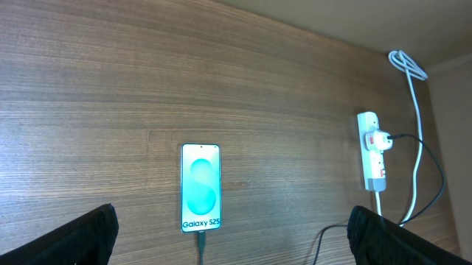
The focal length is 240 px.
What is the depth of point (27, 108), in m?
0.32
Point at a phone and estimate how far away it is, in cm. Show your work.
Position in the image: (200, 157)
Edge pixels: (200, 144), (200, 230)
Span in pixels = 230 − 144 = 86 px
Actual span ≈ 14.4 cm
Depth = focal length × actual span ÷ span in pixels = 240 × 14.4 ÷ 86 = 40.2 cm
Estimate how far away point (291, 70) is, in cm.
55.8
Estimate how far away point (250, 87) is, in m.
0.50
